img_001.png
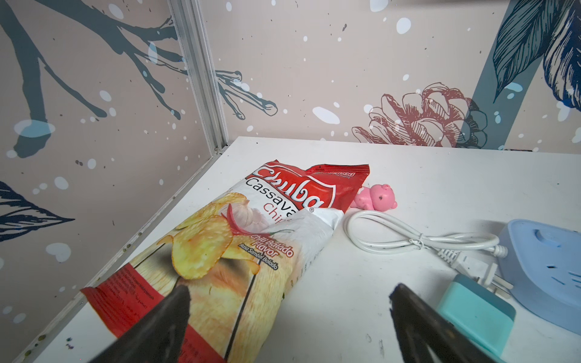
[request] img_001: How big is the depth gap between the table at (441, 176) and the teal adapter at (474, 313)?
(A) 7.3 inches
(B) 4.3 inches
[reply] A
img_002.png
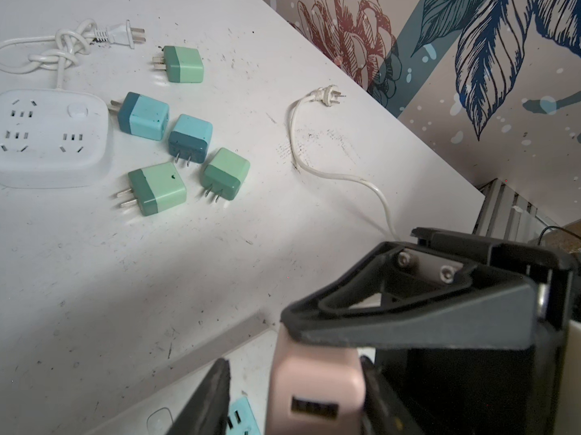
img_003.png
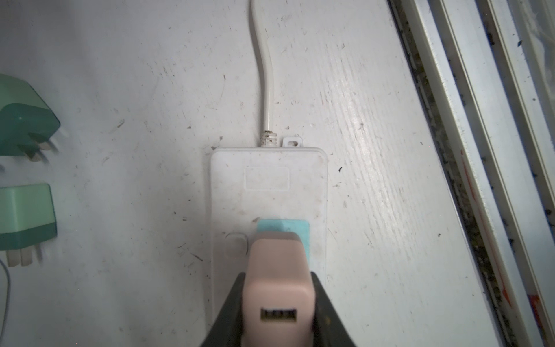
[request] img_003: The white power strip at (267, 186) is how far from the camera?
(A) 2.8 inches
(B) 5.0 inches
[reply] B
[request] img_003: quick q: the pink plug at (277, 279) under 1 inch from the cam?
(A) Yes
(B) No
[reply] B
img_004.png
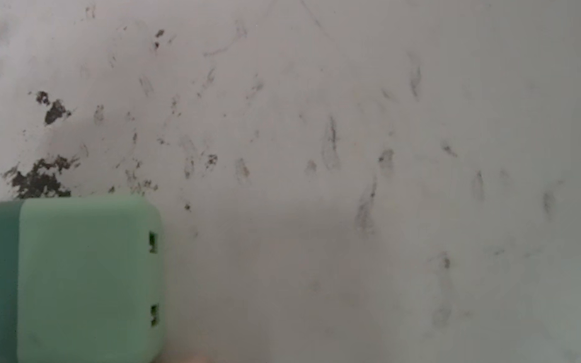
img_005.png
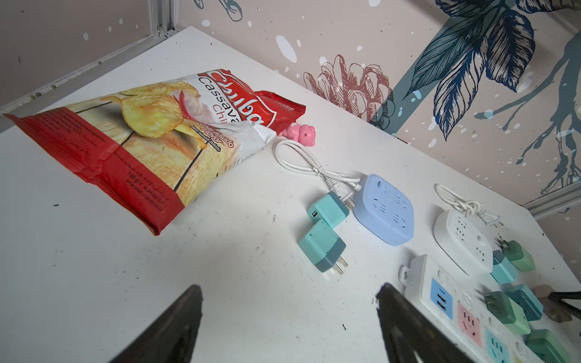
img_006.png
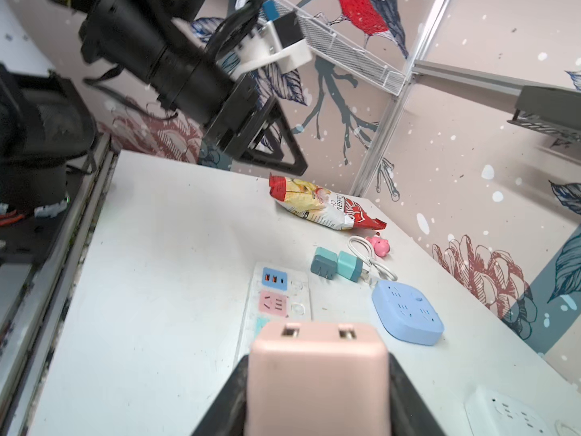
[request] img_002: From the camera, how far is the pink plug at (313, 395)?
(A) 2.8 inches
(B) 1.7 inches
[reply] A
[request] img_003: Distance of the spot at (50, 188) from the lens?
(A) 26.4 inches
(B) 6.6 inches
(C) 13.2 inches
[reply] B
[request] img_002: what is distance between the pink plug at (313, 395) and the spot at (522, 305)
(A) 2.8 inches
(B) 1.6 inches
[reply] A
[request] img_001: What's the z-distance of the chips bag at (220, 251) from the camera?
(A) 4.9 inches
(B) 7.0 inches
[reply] B
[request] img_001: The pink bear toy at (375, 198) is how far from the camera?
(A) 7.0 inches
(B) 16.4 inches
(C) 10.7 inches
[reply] C
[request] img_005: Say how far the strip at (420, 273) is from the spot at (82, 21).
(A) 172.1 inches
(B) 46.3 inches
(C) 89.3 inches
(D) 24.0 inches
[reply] D
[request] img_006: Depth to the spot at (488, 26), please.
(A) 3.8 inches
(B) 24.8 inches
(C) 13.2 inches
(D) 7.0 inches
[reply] B
